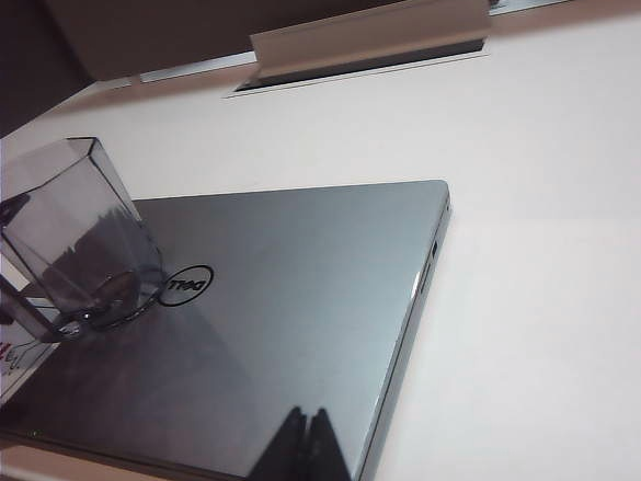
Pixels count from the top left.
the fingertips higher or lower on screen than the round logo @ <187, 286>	Lower.
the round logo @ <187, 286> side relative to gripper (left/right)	Left.
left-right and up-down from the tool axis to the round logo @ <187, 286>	Left by 109 mm and down by 123 mm.
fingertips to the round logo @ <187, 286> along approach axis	203 mm.
